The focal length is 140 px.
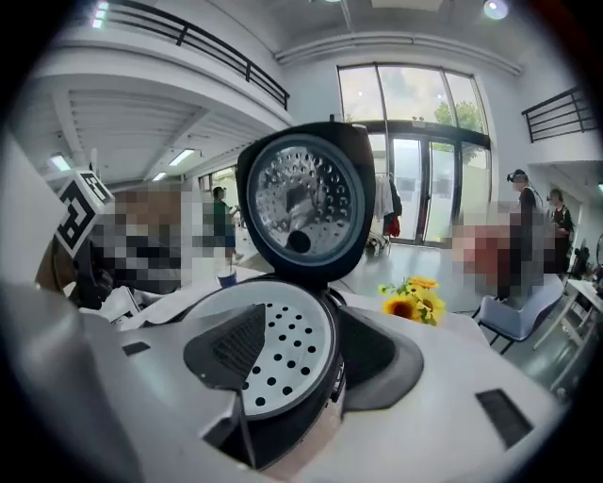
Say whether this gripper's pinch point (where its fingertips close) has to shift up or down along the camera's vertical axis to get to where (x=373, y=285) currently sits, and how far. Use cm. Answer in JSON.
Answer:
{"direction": "down", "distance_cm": 55.1}

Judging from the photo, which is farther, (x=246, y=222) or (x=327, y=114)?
(x=327, y=114)

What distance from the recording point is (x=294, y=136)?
18.2cm

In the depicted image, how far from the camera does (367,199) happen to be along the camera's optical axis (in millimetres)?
171

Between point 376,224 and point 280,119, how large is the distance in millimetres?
2735

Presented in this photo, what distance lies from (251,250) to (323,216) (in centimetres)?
335.7

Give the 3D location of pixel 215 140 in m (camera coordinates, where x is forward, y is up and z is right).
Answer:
(2.582, 2.258, -1.974)

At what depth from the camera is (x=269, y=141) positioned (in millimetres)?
202

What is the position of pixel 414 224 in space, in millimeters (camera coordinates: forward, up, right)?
(2577, 311, 2413)

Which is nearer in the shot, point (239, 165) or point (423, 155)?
point (239, 165)

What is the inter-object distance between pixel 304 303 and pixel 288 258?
9.3 centimetres

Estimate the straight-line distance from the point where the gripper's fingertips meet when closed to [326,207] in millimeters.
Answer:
152

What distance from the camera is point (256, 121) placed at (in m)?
1.754

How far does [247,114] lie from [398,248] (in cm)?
353.1

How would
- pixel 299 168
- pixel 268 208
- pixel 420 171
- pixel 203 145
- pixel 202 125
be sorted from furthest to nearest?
pixel 203 145, pixel 420 171, pixel 202 125, pixel 268 208, pixel 299 168

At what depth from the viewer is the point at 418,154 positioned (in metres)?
2.148

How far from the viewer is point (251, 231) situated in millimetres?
305

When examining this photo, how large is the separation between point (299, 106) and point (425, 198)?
11.183 ft

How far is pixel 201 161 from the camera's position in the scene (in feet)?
12.658

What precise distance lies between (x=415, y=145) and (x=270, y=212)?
3.535 metres

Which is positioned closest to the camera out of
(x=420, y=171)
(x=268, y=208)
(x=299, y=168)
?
(x=299, y=168)

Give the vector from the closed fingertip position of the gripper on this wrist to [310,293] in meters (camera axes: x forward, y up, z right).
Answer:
(0.129, -0.042, 0.022)

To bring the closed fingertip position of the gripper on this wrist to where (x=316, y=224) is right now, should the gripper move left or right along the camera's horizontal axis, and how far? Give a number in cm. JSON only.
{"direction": "right", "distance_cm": 3.1}

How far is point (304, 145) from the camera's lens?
183 millimetres

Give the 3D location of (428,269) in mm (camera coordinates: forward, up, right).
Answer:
(1829, -499, 2054)

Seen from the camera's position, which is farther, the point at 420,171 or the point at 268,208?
the point at 420,171

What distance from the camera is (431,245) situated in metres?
2.502
